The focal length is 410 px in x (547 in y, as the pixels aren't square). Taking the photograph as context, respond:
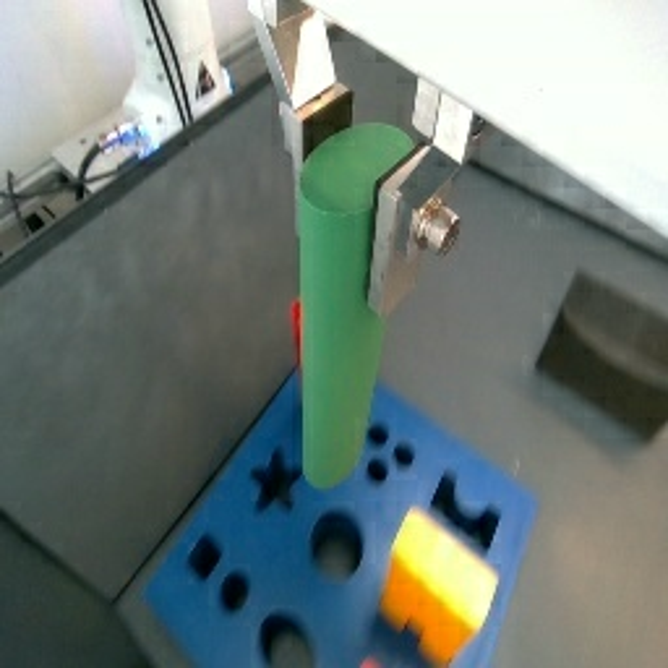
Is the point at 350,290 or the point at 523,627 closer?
the point at 350,290

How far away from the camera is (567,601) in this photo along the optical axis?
0.344 m

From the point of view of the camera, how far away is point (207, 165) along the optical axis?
0.415m

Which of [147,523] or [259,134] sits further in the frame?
[259,134]

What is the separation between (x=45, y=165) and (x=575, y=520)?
0.878m

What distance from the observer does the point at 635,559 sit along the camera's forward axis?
358 millimetres

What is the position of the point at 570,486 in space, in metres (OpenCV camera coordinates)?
(0.236, 0.109, 0.392)

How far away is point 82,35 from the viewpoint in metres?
0.729

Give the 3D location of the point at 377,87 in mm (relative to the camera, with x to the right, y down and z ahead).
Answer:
(68, -250, 543)

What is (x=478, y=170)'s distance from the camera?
0.642 metres

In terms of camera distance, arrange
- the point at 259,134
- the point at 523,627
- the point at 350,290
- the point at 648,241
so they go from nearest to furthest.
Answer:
the point at 350,290, the point at 523,627, the point at 259,134, the point at 648,241

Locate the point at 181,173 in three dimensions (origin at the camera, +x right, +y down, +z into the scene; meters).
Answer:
(-0.142, -0.121, 0.400)

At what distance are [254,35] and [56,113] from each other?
1.499 feet

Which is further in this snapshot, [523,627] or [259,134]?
[259,134]

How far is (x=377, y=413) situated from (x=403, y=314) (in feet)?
0.493

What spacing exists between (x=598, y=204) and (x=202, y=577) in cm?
60.3

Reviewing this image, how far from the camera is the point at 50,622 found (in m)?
0.281

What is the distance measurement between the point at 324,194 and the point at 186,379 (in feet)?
1.018

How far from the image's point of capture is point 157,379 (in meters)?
0.380

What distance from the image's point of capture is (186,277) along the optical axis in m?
0.399

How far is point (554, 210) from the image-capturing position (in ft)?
1.939

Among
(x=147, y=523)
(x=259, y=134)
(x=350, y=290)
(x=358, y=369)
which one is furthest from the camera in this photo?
(x=259, y=134)

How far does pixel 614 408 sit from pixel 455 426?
0.536 feet
